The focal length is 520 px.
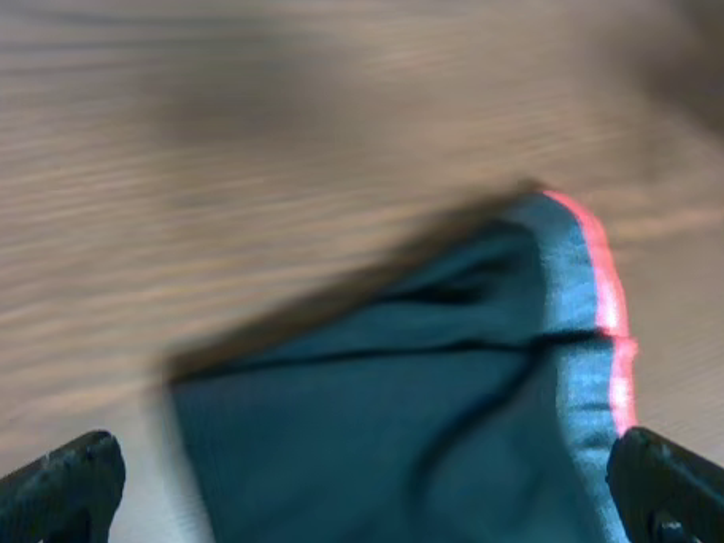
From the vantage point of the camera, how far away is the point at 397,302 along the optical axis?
1.017 feet

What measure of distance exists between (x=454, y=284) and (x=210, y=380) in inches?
6.03

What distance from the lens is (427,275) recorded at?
0.31m

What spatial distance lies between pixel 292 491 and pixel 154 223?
0.553ft

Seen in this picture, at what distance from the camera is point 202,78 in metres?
0.30

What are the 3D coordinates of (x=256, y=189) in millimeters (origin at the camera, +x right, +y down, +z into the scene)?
(-62, -48, 302)

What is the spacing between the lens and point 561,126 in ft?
1.13

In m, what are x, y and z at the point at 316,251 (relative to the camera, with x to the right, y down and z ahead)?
(-0.027, -0.012, 0.305)

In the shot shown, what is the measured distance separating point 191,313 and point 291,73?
6.11 inches

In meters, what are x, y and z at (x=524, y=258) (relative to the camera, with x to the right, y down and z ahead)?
(0.102, -0.009, 0.323)

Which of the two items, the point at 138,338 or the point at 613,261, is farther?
the point at 613,261

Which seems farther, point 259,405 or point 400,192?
point 400,192

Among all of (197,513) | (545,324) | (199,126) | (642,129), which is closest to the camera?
(197,513)

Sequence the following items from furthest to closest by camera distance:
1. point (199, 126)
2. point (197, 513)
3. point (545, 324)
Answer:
point (545, 324) → point (199, 126) → point (197, 513)

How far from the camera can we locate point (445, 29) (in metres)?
0.34

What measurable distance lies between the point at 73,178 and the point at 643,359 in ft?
1.20

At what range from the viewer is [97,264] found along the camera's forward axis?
282mm

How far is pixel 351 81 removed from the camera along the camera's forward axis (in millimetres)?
321

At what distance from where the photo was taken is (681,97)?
1.205 feet

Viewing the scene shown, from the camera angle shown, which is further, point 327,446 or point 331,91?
point 331,91

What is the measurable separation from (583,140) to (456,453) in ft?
0.73

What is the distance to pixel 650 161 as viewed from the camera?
0.36 meters

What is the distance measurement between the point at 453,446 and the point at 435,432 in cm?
1.4
